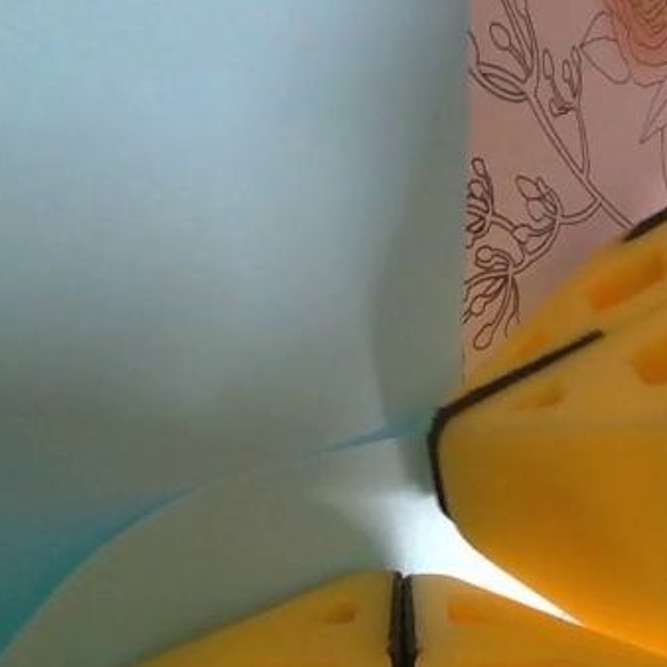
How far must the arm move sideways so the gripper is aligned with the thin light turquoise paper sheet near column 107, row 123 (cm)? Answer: left by 2.5 cm
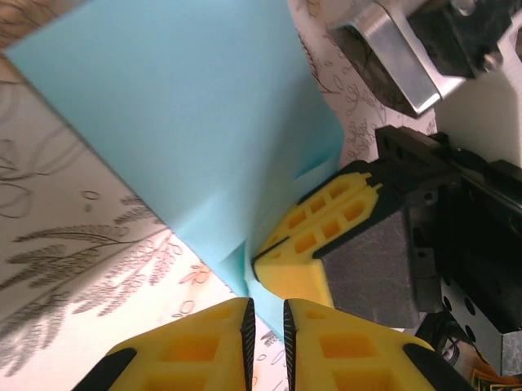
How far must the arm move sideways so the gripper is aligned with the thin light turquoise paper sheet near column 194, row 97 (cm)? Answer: left by 2.6 cm
